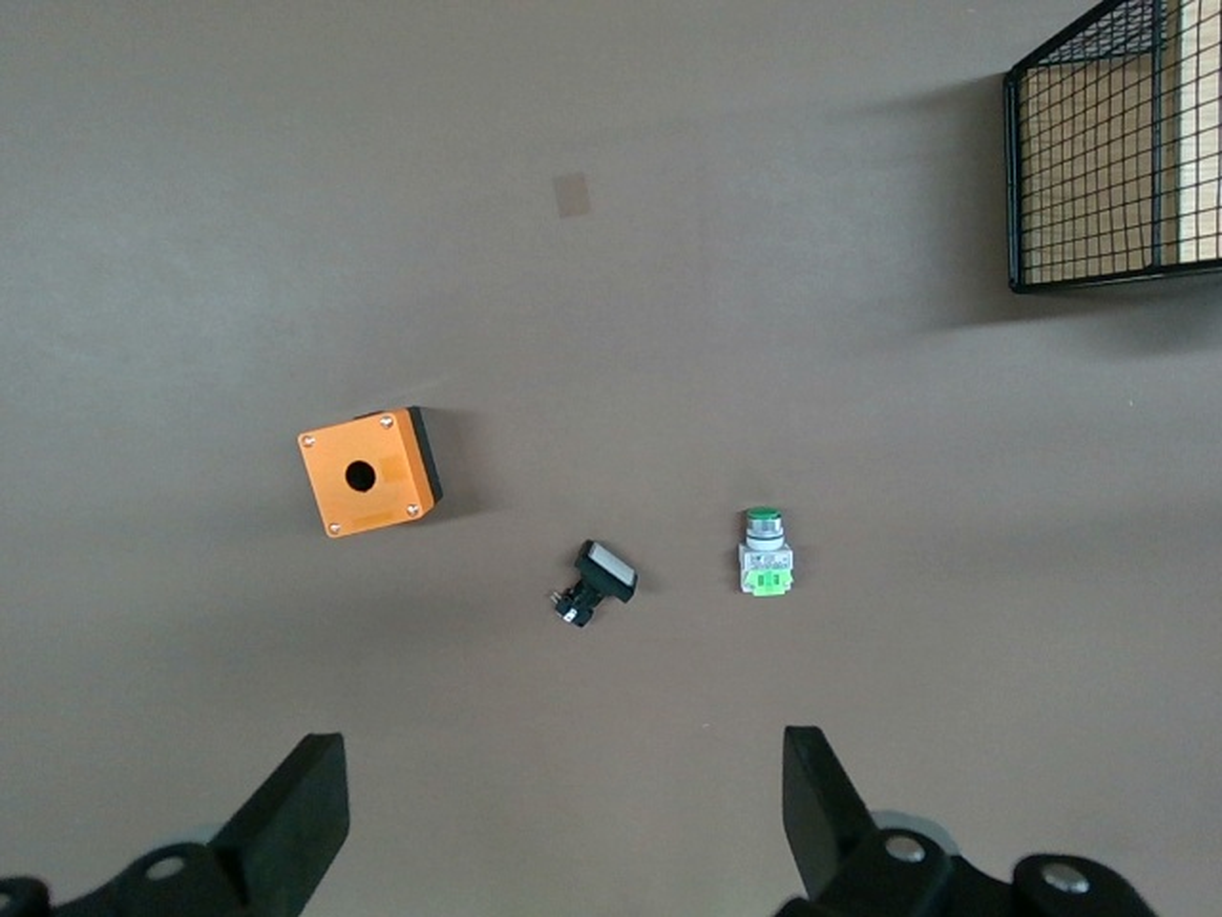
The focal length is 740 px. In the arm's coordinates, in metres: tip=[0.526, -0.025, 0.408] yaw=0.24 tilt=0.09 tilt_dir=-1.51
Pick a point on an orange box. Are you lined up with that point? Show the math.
Orange box: pixel (371, 469)
Where the gripper would land: (612, 451)
Offset right in the image: about -0.170 m
Offset up in the image: about -0.001 m
Image right, in the arm's axes = (cos(yaw), sin(yaw)) = (cos(0.24), sin(0.24)) = (0.971, 0.238)
Image up, in the arm's axes = (-sin(yaw), cos(yaw)) = (-0.238, 0.971)
Move = offset right * image right + offset up * image up = -0.170 * (0.971, 0.238) + (-0.001) * (-0.238, 0.971) = (-0.165, -0.041) m
New position = tip + move = (0.526, -0.025) + (-0.165, -0.041) = (0.361, -0.066) m
Distance to move = sqrt((-0.165)^2 + (-0.041)^2) = 0.170 m
Lined up (within 0.02 m)? 0.170 >= 0.02, so no
